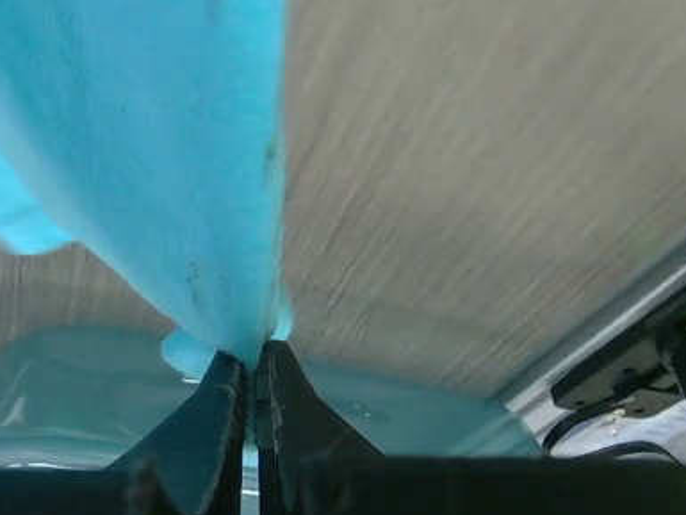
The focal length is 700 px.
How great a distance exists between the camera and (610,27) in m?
0.215

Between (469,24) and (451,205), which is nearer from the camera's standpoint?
(469,24)

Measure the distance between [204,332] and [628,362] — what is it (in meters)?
0.293

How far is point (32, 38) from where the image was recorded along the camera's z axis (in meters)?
0.181

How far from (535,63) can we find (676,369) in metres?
0.192

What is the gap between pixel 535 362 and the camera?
1.268 feet

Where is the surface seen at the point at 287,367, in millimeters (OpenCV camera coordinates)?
(-10, 19, 120)

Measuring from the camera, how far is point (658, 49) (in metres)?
0.223

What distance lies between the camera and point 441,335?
1.168 ft

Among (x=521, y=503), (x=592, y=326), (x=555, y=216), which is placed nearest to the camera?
(x=521, y=503)

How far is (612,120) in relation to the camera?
0.807ft

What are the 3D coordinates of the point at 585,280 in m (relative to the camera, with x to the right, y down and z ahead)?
(0.108, 0.010, 0.324)

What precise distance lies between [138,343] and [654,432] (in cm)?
31.6

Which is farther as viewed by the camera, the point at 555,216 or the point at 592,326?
the point at 592,326

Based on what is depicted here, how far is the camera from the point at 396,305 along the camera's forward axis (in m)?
0.330

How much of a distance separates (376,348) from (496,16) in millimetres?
195

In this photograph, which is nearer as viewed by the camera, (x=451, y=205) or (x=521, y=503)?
(x=521, y=503)

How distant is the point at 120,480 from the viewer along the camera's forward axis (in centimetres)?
3.3

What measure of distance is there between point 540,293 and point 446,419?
109 millimetres

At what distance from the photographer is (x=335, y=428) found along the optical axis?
92 mm

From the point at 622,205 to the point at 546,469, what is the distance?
269mm

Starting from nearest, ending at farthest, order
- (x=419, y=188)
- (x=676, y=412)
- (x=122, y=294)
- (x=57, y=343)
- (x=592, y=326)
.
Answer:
(x=419, y=188) < (x=122, y=294) < (x=57, y=343) < (x=592, y=326) < (x=676, y=412)

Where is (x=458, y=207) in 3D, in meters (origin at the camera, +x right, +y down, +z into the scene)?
(0.044, -0.019, 0.277)
